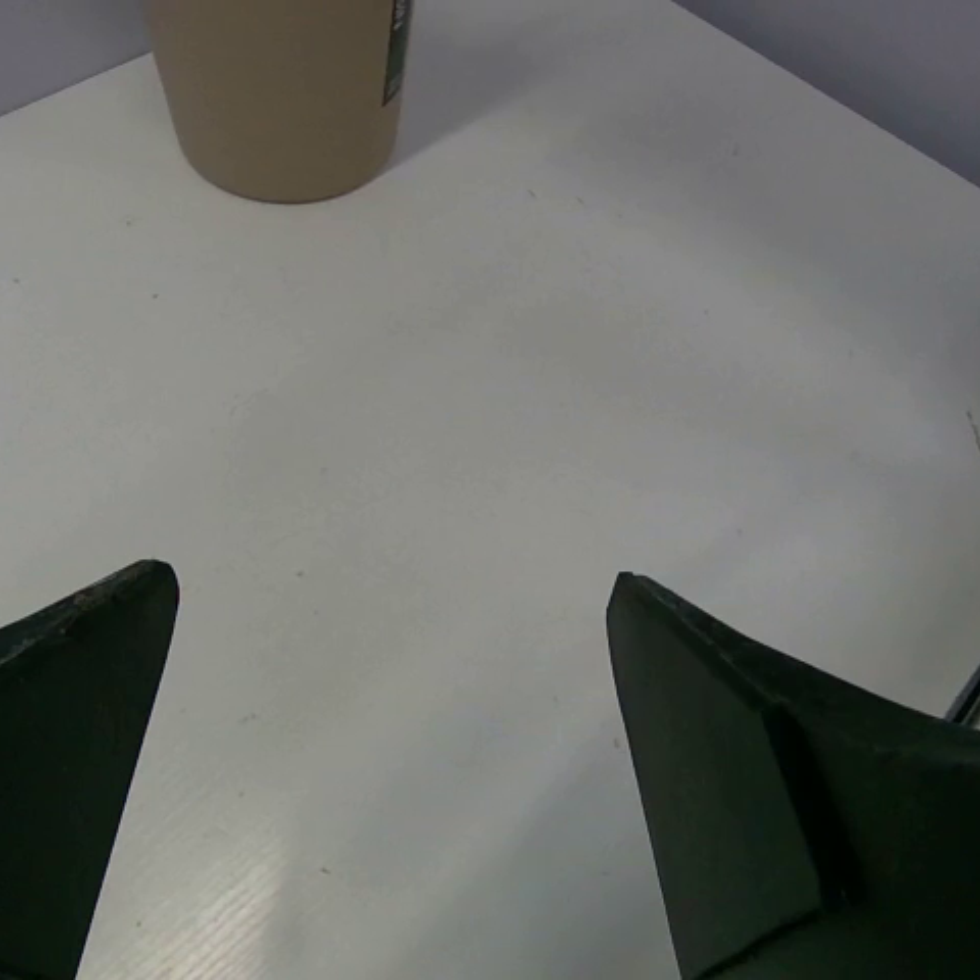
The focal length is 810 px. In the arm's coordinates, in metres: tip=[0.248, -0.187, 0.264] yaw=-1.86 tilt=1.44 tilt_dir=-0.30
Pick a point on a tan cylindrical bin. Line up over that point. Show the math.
Tan cylindrical bin: at (282, 86)
Spot straight below the gripper: (363, 825)
Error right in the picture ≈ -0.068 m
Error up in the picture ≈ 0.383 m
Picture right, in the arm's axes = (cos(yaw), sin(yaw)) = (cos(-1.86), sin(-1.86)) = (-0.285, -0.958)
Picture up, in the arm's axes = (-sin(yaw), cos(yaw)) = (0.958, -0.285)
Move = error right × picture right + error up × picture up = -0.068 × (-0.285, -0.958) + 0.383 × (0.958, -0.285) = (0.386, -0.044) m
New position = tip + move = (0.248, -0.187) + (0.386, -0.044) = (0.634, -0.231) m
Length of the move = √(0.386² + (-0.044)²) = 0.388 m
Lined up to begin with (within 0.02 m)? 0.388 ≥ 0.02, so no
